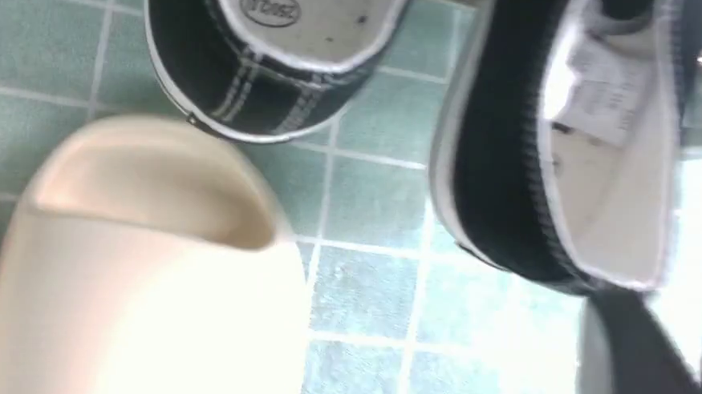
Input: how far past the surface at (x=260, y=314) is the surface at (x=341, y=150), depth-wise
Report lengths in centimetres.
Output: 5.2 centimetres
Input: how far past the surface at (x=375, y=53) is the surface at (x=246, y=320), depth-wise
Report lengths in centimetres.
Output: 9.6 centimetres
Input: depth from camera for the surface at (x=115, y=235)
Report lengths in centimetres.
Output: 24.1 centimetres
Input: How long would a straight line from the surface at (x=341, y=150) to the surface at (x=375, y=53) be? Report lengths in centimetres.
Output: 15.3 centimetres
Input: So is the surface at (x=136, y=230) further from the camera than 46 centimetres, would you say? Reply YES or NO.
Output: NO
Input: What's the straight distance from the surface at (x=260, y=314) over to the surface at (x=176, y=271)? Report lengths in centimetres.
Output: 3.5 centimetres
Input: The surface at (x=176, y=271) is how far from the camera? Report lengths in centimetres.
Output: 24.4 centimetres
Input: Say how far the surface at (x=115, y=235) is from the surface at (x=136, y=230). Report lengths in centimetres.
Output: 0.7 centimetres
